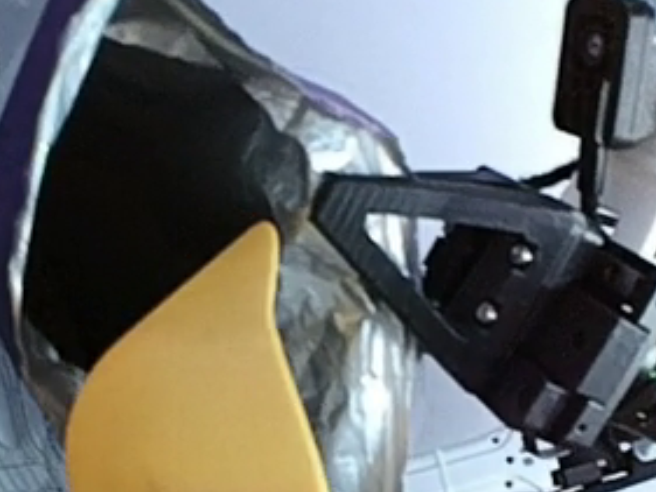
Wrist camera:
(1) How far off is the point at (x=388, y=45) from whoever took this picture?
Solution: 74.9 cm
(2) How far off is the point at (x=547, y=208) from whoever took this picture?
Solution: 23.1 cm
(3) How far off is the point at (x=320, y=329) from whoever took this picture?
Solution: 24.4 cm
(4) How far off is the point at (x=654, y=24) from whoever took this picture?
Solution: 23.0 cm
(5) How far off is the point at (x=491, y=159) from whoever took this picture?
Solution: 74.7 cm
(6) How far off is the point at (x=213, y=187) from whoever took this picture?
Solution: 22.0 cm
